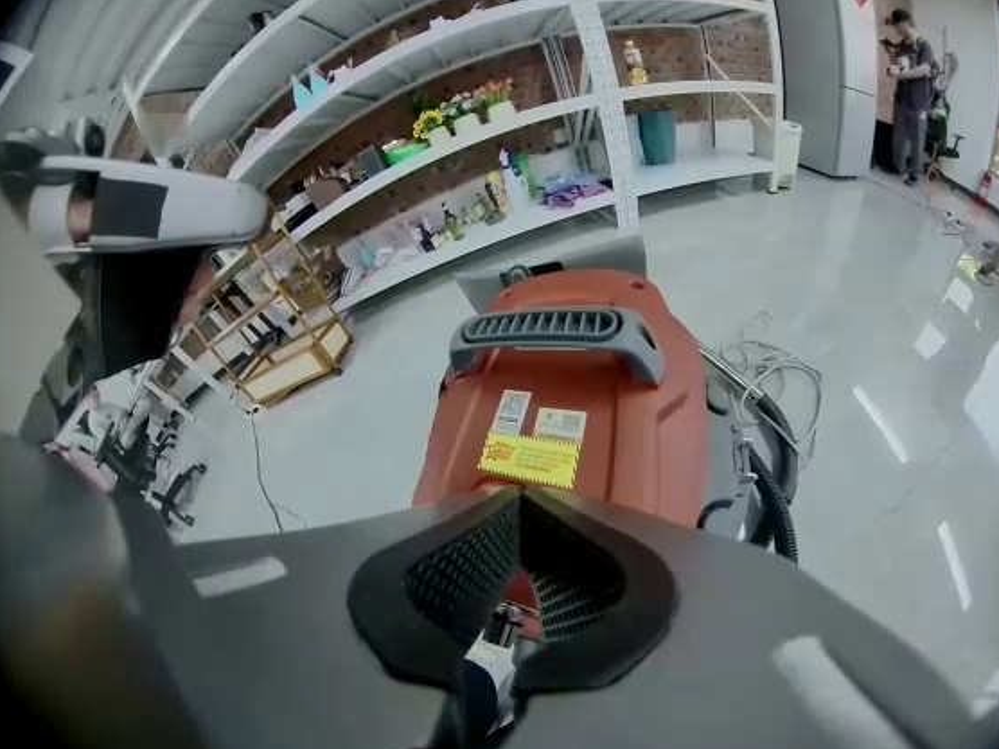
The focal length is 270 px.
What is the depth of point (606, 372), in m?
0.159
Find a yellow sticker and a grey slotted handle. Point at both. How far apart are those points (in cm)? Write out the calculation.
Yellow sticker: at (529, 458), depth ~ 14.5 cm
Grey slotted handle: at (559, 336), depth ~ 14.7 cm
Gap across the image ~ 7.0 cm
Depth gap = 14.7 - 14.5 = 0.2 cm
Distance = sqrt(gap across the image**2 + depth gap**2) = sqrt(7.0**2 + 0.2**2) = 7.0 cm
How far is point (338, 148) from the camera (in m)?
1.092
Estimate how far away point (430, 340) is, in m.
0.995
